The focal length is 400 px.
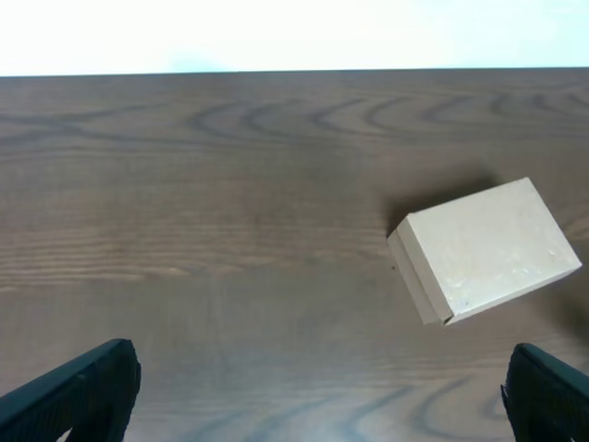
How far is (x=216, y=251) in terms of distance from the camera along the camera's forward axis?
1.917 ft

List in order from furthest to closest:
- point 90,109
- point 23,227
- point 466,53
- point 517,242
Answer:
point 466,53, point 90,109, point 23,227, point 517,242

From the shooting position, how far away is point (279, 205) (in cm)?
61.7

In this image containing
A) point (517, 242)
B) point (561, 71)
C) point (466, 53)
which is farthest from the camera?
point (561, 71)

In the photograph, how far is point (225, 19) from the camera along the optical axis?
599 millimetres

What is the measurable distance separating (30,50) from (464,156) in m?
0.72

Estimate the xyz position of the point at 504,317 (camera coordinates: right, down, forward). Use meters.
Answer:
(0.312, 0.143, 0.569)

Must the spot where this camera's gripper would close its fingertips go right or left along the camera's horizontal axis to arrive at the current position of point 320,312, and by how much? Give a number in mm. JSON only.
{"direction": "right", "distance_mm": 33}

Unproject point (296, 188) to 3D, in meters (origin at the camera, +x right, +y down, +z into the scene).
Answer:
(0.004, -0.051, 0.630)

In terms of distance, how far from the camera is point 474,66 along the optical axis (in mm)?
749

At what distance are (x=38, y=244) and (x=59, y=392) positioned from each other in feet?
1.94

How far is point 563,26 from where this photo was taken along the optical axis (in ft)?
2.19

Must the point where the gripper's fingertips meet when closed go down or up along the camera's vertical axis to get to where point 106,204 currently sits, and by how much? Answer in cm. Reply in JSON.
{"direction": "up", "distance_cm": 5.8}

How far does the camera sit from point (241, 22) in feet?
1.99

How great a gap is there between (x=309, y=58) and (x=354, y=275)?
1.252 ft

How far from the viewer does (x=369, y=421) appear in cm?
50.7

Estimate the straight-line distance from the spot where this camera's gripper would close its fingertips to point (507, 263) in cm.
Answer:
47.7

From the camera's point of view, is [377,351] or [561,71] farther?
[561,71]

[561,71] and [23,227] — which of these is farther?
[561,71]

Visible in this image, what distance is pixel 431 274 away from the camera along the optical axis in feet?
1.59

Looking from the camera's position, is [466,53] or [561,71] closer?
[466,53]

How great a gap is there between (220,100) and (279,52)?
128mm

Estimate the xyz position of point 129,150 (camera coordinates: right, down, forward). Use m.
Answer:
(-0.257, -0.110, 0.639)

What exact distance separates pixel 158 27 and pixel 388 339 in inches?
22.20

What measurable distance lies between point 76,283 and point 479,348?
566 millimetres

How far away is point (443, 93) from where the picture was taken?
725 mm

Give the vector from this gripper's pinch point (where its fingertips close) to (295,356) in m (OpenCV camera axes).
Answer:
(-0.003, 0.148, 0.438)
